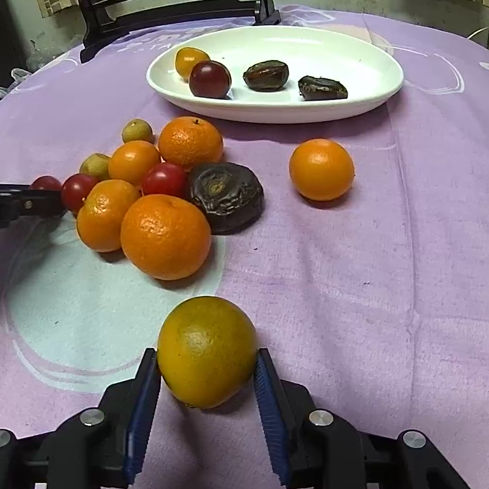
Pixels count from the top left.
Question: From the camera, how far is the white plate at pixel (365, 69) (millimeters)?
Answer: 262 mm.

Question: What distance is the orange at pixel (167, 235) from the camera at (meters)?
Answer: 0.144 m.

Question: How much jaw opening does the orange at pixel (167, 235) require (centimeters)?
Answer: 4.5 cm.

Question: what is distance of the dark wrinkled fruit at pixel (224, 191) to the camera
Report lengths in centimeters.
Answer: 17.2 cm.

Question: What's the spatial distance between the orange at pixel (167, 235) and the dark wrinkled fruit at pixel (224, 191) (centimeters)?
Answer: 4.9 cm.

